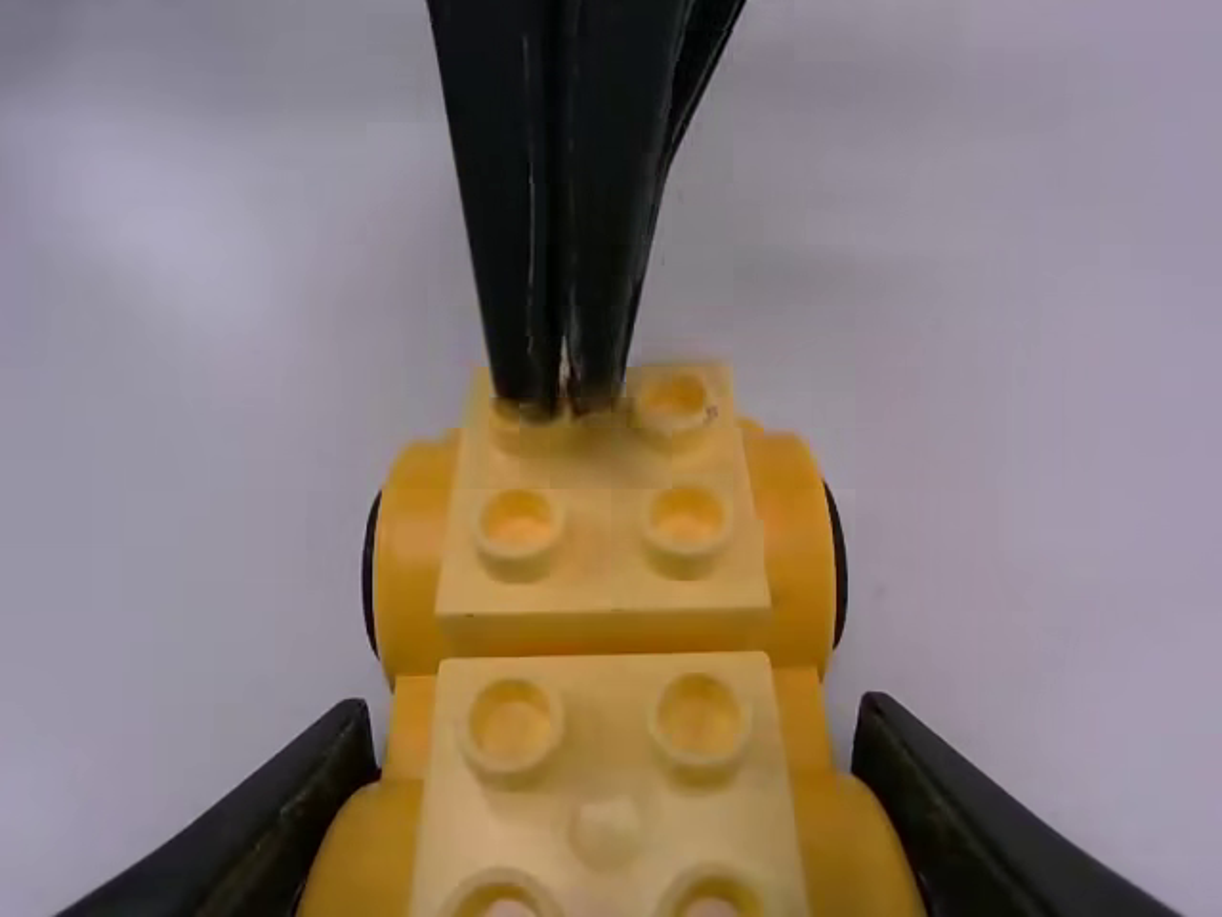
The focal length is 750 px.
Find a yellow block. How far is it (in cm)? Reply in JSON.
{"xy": [608, 784], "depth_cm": 6.6}
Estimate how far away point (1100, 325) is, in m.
0.159
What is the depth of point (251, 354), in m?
0.156
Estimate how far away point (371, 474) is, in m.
0.136
